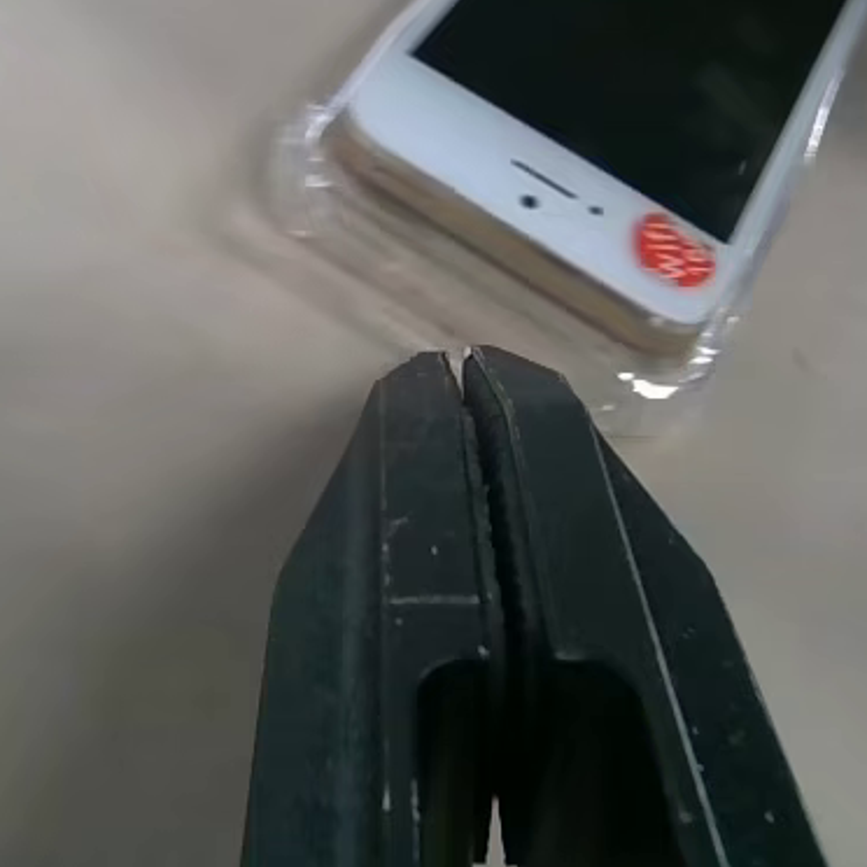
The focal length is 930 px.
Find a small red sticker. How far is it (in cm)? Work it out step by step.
Pixel: (674, 248)
Opposite edges: (634, 226), (705, 282)
Span in the image = √((705 - 634)² + (282 - 226)²) = 90 px
Actual span ≈ 1.1 cm
Depth = focal length · actual span / span in the image = 930 · 1.1 / 90 = 11.4 cm
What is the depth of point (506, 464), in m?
0.070
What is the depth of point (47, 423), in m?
0.096
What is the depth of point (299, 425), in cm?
10.4
